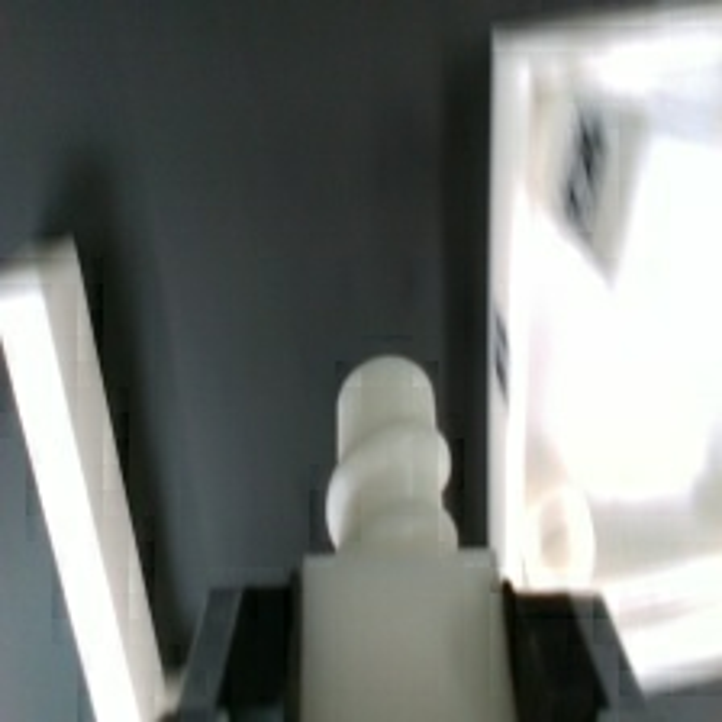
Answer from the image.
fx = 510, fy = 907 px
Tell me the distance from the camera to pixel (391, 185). Around 9.1 inches.
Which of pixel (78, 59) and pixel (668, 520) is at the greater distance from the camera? Pixel (668, 520).
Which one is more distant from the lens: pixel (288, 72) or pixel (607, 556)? Pixel (607, 556).
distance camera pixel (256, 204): Around 9.1 inches.
